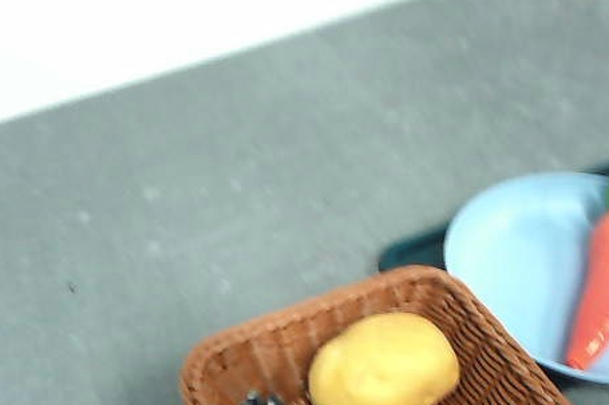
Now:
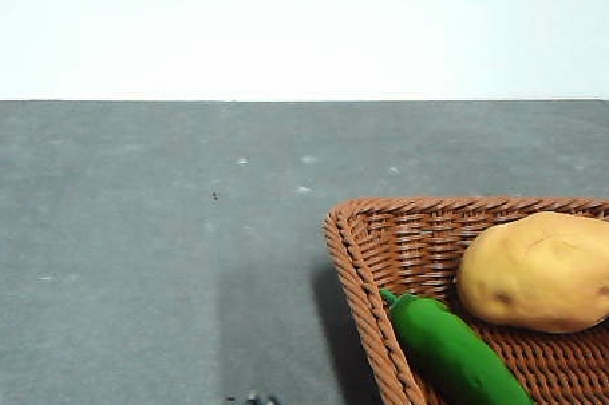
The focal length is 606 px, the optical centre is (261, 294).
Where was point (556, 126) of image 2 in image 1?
[381, 59]
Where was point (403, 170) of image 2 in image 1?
[245, 183]
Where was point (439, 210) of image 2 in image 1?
[283, 328]
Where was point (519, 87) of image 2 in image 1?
[340, 4]
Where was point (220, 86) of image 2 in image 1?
[30, 95]
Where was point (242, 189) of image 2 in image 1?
[95, 265]
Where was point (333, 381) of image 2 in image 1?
out of view
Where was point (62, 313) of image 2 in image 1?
out of view
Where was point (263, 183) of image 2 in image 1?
[113, 250]
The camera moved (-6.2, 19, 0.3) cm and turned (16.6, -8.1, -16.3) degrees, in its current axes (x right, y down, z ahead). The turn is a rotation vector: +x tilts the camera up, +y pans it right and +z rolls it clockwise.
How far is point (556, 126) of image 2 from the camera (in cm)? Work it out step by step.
Same point in image 1: (381, 59)
Lens distortion: small
Without the rotation = (381, 59) rotated by (-16.6, 8.1, 16.3) degrees = (500, 291)
Disparity in y = 291 - 126 = 165 px
Pixels from centre = 291 - 294 = -3 px
Depth = (focal length · move down - pixels from centre · move ahead) / disparity = (606 · 19 - (-3) · 0.3) / 165 = (11514 - (-0.9)) / 165 = 11514.9 / 165 = 69.8 cm
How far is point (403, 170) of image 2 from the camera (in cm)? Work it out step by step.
Same point in image 1: (245, 183)
Lens distortion: small
Without the rotation = (245, 183) rotated by (-16.6, 8.1, 16.3) degrees = (337, 370)
Disparity in y = 370 - 170 = 200 px
Pixels from centre = 370 - 294 = 76 px
Depth = (focal length · move down - pixels from centre · move ahead) / disparity = (606 · 19 - 76 · 0.3) / 200 = (11514 - 22.8) / 200 = 11491.2 / 200 = 57.5 cm
